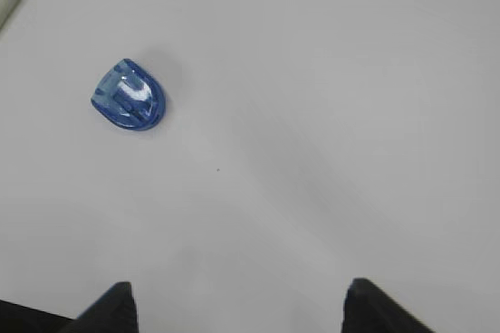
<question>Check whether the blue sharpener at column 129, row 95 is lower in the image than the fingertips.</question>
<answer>No.</answer>
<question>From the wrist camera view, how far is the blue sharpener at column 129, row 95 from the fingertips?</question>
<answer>18.3 cm.</answer>
